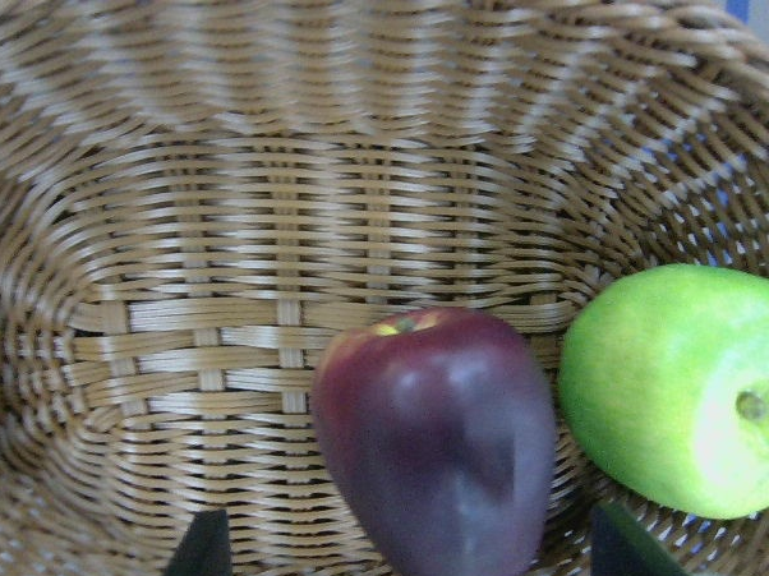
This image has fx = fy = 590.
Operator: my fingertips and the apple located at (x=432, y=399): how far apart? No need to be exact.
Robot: ~0.03 m
